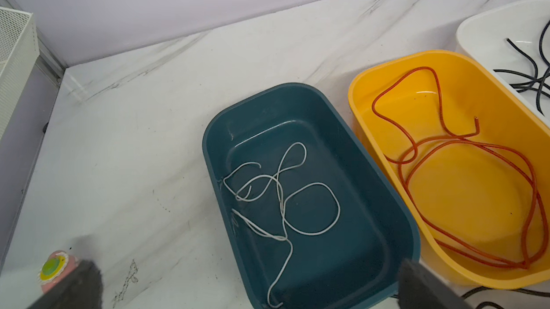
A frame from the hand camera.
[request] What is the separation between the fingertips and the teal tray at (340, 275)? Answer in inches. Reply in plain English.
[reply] Distance from the fingertips to the teal tray at (340, 275): 10.1 inches.
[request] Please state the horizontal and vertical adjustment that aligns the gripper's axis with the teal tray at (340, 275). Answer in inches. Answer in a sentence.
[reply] The gripper should go 3.7 inches to the right and 7.6 inches down.
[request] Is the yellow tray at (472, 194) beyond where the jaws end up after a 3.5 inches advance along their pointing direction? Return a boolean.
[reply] True
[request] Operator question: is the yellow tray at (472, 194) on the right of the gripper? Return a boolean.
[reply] True
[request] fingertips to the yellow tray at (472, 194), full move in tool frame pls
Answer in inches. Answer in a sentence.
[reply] Move 9.8 inches to the right, 5.5 inches down and 7.6 inches forward.
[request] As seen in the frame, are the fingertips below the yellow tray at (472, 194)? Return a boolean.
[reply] True.
